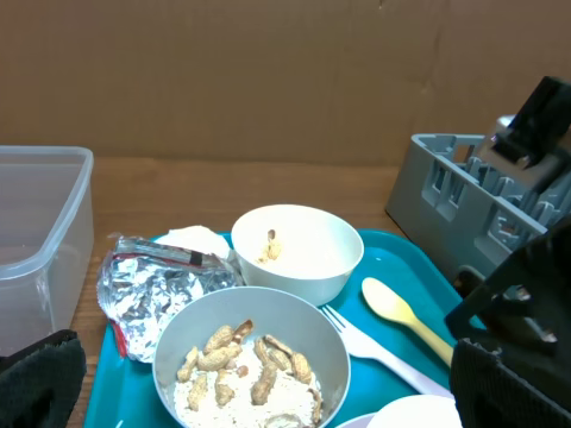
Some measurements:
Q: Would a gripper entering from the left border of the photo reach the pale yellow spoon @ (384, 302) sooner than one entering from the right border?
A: No.
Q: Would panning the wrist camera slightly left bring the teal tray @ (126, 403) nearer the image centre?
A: Yes.
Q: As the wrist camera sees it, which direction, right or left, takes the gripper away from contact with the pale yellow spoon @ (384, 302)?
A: Left.
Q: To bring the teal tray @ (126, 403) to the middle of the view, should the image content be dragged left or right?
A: Right.
